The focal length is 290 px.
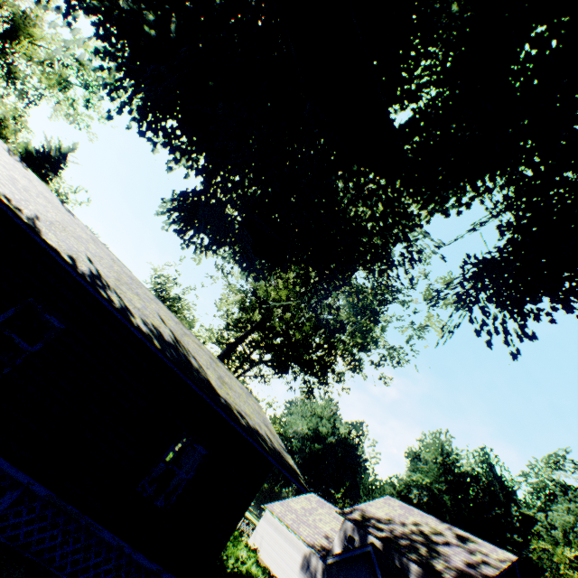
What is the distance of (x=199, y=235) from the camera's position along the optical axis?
655 centimetres

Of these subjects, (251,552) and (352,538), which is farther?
(352,538)

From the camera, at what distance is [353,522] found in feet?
81.5

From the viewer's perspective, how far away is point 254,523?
190 ft

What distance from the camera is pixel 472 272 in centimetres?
933

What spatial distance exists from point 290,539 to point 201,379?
29.5 meters

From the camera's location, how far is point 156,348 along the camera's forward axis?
22.4 ft

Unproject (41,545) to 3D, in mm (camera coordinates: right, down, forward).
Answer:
(-5740, 5928, 6691)

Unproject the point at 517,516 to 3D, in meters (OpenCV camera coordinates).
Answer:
(40.40, 40.08, 51.00)

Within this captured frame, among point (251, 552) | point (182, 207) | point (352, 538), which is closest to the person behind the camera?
point (182, 207)

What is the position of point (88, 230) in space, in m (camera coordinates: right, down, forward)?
(-8.03, -2.33, 11.55)

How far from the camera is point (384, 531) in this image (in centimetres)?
2366

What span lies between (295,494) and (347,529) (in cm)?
6465

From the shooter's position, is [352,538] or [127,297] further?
[352,538]

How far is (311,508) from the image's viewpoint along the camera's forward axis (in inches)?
1275

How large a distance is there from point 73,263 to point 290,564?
1275 inches

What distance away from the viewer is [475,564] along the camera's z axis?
66.1 ft

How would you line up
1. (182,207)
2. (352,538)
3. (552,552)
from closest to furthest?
(182,207) < (352,538) < (552,552)

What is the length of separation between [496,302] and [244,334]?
697 inches

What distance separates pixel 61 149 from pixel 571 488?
89.5 m

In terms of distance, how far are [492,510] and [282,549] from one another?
1746 inches

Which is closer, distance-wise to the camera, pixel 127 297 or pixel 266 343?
pixel 127 297

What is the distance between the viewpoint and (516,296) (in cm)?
668
